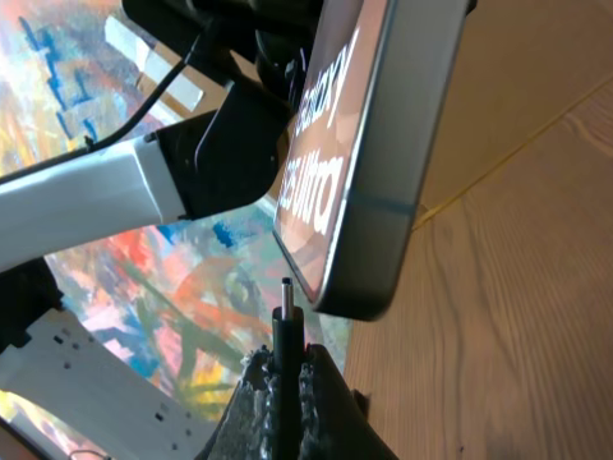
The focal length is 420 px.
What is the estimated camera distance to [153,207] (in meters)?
0.247

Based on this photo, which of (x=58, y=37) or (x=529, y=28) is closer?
(x=529, y=28)

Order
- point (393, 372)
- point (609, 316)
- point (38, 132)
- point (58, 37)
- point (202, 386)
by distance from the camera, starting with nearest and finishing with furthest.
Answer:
1. point (609, 316)
2. point (393, 372)
3. point (58, 37)
4. point (38, 132)
5. point (202, 386)

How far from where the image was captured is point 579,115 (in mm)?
634

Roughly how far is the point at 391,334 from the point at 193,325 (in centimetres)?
66.4

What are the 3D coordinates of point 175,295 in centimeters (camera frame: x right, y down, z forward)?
(-34.8, 17.4, 107.8)

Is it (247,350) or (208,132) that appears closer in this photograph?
(208,132)

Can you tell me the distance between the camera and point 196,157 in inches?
8.96

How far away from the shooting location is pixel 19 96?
88.9cm

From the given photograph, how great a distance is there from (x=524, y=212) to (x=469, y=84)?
0.239 m

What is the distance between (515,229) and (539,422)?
28.1 cm

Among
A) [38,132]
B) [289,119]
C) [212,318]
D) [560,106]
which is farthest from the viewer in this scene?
[212,318]

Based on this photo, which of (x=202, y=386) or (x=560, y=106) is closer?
(x=560, y=106)

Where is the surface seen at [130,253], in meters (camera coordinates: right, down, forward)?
(-0.456, 0.061, 1.045)

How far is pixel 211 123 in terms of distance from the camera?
0.722 ft

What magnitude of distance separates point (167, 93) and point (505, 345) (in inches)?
27.72

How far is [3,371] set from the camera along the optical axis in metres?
0.287

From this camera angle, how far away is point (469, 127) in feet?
2.343

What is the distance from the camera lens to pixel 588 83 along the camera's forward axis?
64.4 cm

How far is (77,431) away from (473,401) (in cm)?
35.4

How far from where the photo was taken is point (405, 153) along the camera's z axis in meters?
0.044

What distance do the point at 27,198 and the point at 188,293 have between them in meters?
0.840

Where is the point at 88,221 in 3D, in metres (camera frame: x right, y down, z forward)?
(-0.140, -0.005, 0.256)
